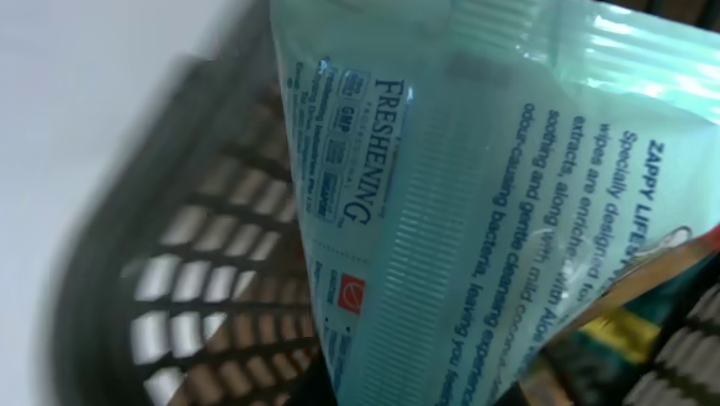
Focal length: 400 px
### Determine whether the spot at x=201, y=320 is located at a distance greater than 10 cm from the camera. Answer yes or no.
yes

